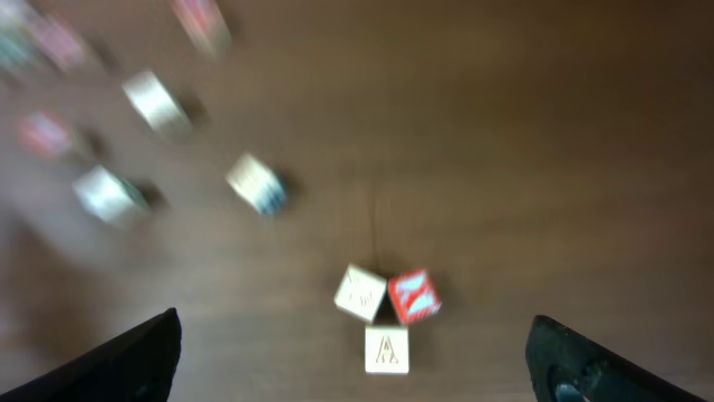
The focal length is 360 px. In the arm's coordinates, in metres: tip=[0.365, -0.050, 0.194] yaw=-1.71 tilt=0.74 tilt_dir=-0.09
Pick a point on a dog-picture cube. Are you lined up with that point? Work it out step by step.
Dog-picture cube: at (363, 286)
Going straight down, the gripper lands at: (365, 321)
Offset right in the image: about -0.001 m
Offset up in the image: about 0.025 m
Image right, in the arm's axes = (cos(yaw), sin(yaw)) = (cos(-1.71), sin(-1.71)) = (-0.139, -0.990)
Image up, in the arm's axes = (-sin(yaw), cos(yaw)) = (0.990, -0.139)
Move = offset right * image right + offset up * image up = -0.001 * (-0.139, -0.990) + 0.025 * (0.990, -0.139) = (0.025, -0.002) m
New position = tip + move = (0.365, -0.050) + (0.025, -0.002) = (0.390, -0.052) m
Distance to move = sqrt(0.025^2 + (-0.002)^2) = 0.025 m
Lined up (within 0.02 m)? 0.025 >= 0.02, so no
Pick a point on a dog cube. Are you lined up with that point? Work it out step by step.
Dog cube: at (385, 338)
Going straight down, the gripper lands at: (365, 321)
Offset right in the image: about 0.015 m
Offset up in the image: about -0.011 m
Image right, in the arm's axes = (cos(yaw), sin(yaw)) = (cos(-1.71), sin(-1.71)) = (-0.139, -0.990)
Image up, in the arm's axes = (-sin(yaw), cos(yaw)) = (0.990, -0.139)
Move = offset right * image right + offset up * image up = 0.015 * (-0.139, -0.990) + (-0.011) * (0.990, -0.139) = (-0.013, -0.013) m
New position = tip + move = (0.365, -0.050) + (-0.013, -0.013) = (0.352, -0.063) m
Distance to move = sqrt((-0.013)^2 + (-0.013)^2) = 0.018 m
Lined up (within 0.02 m)? 0.018 < 0.02, so yes
